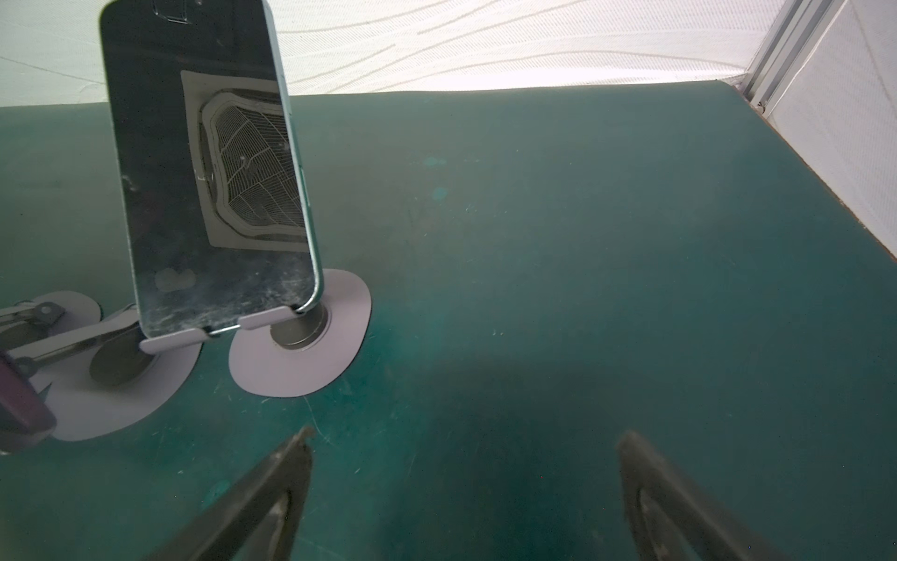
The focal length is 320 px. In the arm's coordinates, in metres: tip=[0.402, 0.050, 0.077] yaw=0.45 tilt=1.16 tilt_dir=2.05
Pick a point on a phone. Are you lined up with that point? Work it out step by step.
Phone: pixel (225, 262)
Spot straight below the gripper: (469, 485)
Error right in the image ≈ -0.096 m
Error up in the image ≈ 0.064 m
Image right, in the arm's axes = (cos(yaw), sin(yaw)) = (cos(0.45), sin(0.45)) = (0.900, 0.435)
Image up, in the arm's axes = (-sin(yaw), cos(yaw)) = (-0.435, 0.900)
Move = error right × image right + error up × image up = -0.096 × (0.900, 0.435) + 0.064 × (-0.435, 0.900) = (-0.114, 0.016) m
New position = tip + move = (0.402, 0.050) + (-0.114, 0.016) = (0.288, 0.066) m
Distance to move = √((-0.114)² + 0.016²) = 0.115 m
Lined up (within 0.02 m)? 0.115 ≥ 0.02, so no
